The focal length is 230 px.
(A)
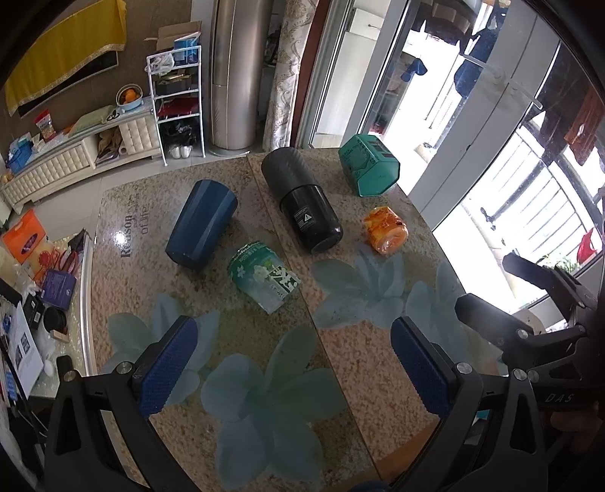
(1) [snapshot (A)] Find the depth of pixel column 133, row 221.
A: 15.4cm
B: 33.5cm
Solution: B
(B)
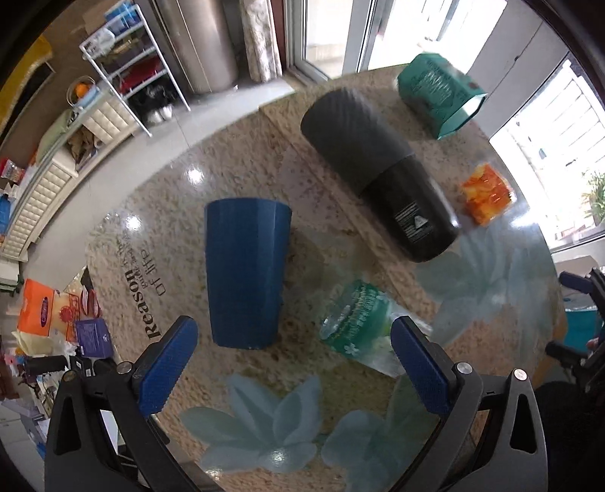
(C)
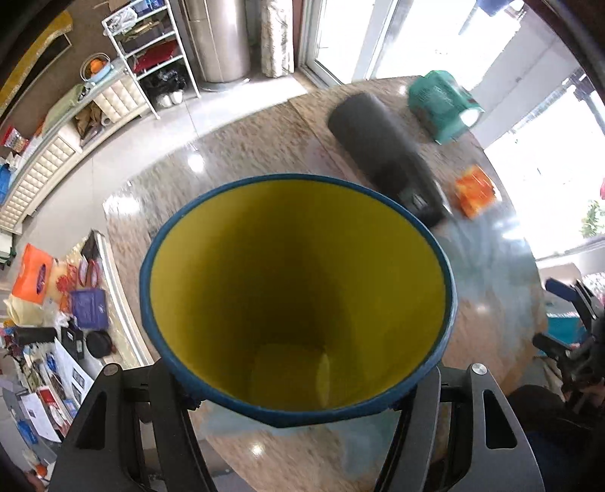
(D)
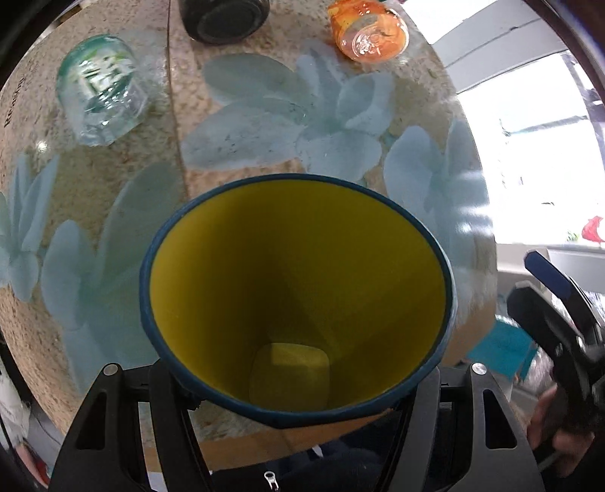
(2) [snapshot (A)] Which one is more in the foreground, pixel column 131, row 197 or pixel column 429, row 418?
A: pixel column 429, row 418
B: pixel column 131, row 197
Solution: A
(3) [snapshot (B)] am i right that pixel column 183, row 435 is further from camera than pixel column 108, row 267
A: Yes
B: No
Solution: B
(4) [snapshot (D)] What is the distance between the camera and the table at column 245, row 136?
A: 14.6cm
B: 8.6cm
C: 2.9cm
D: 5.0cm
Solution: A
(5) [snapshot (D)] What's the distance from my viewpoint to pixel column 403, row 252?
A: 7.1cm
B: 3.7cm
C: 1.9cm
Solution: A
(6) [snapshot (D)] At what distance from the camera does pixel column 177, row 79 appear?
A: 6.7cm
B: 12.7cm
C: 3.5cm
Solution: B
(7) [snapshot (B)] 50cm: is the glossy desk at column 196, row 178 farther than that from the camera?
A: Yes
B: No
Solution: B
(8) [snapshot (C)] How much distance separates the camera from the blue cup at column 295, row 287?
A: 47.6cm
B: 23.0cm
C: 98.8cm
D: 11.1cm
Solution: D
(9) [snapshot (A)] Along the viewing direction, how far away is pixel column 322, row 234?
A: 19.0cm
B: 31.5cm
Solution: B
